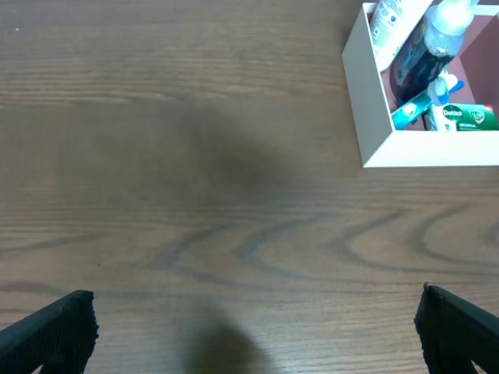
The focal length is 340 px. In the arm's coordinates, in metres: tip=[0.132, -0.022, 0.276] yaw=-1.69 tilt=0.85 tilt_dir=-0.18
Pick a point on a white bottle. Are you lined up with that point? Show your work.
White bottle: at (394, 19)
Spot straight below the gripper: (228, 321)
Gap right in the image ≈ 0.177 m
Gap up in the image ≈ 0.323 m
Image right, in the arm's axes = (cos(yaw), sin(yaw)) = (cos(-1.69), sin(-1.69)) = (-0.119, -0.993)
Image up, in the arm's axes = (-sin(yaw), cos(yaw)) = (0.993, -0.119)
Move = gap right * image right + gap up * image up = 0.177 * (-0.119, -0.993) + 0.323 * (0.993, -0.119) = (0.300, -0.214) m
Goal = tip + move = (0.132, -0.022) + (0.300, -0.214) = (0.432, -0.236) m
Length of the move = sqrt(0.300^2 + (-0.214)^2) = 0.369 m
Lined up (within 0.02 m)? 0.369 >= 0.02, so no
